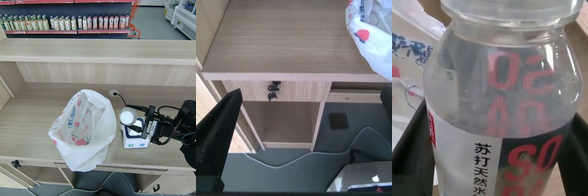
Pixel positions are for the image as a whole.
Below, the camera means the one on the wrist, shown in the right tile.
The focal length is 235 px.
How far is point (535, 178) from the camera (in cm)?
9.5
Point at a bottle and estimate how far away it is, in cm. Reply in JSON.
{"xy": [504, 93], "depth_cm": 7.3}
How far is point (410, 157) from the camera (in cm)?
9.1
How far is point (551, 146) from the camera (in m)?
0.085
